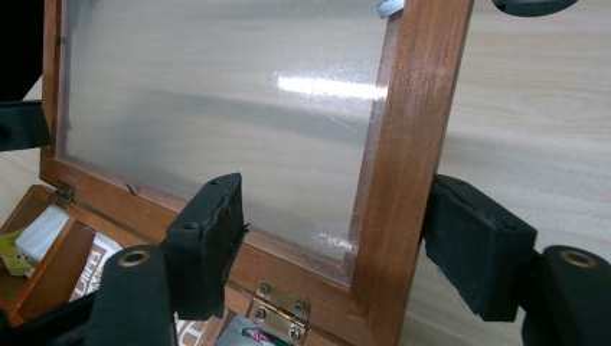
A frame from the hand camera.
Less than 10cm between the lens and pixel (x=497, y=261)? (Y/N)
Y
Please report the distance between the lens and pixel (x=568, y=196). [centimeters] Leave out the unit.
14.4
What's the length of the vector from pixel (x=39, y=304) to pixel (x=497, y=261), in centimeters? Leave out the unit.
22.9
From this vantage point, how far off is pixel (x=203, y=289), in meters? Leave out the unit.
0.070
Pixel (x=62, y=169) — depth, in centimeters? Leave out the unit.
21.4
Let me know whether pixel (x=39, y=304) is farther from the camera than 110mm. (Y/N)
Y
